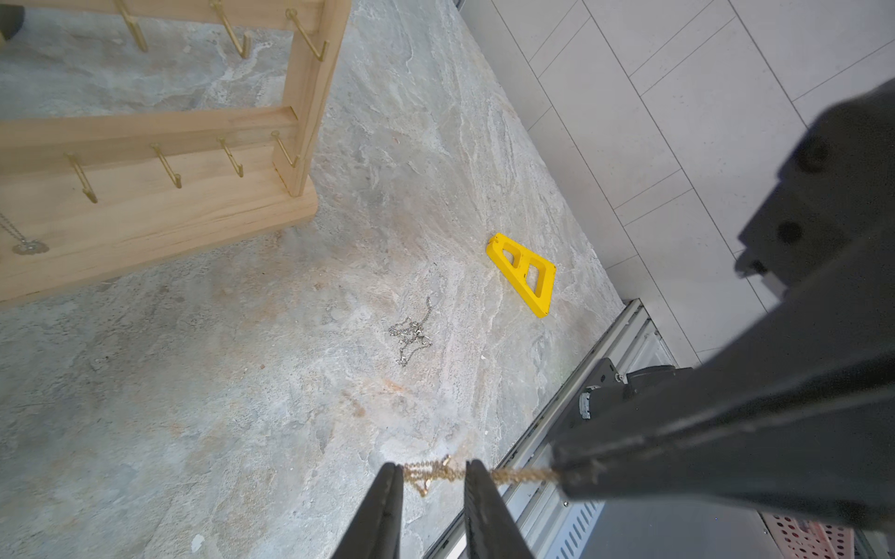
Question: How far must I translate sideways so my jaws align with the light wooden jewelry display stand at pixel <145, 207>?
Answer: left: 9.0 inches

Question: To point directly at the light wooden jewelry display stand at pixel <145, 207>, which way does the arm need to shift in the wrist camera view, upward or downward?
Answer: up

Question: Estimate depth: the light wooden jewelry display stand at pixel <145, 207>.
Answer: around 9.7 inches

